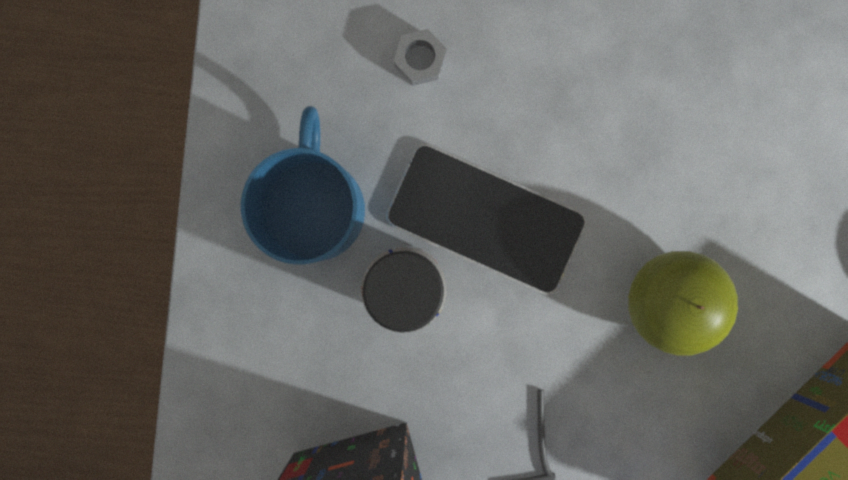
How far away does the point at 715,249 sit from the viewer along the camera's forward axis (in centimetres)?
67.3

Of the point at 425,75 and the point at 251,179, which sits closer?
the point at 251,179

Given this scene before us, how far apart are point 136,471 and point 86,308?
327 mm

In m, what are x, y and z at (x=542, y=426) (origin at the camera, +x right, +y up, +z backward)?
(0.098, -0.155, -0.667)

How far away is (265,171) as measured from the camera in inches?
24.19

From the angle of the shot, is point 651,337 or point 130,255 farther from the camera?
point 130,255

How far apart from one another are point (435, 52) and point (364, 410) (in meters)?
0.30

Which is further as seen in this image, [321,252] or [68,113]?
[68,113]

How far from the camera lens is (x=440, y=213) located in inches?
26.18

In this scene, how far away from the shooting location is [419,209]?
66.5cm

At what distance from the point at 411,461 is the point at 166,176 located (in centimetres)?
108.4

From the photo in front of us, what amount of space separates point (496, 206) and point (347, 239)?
0.14m

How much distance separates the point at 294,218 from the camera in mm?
669

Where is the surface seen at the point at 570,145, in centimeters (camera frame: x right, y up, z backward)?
(12.3, 7.9, -67.3)

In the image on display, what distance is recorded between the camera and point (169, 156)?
1.54m

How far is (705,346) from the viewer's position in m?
0.61

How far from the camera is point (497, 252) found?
665 millimetres
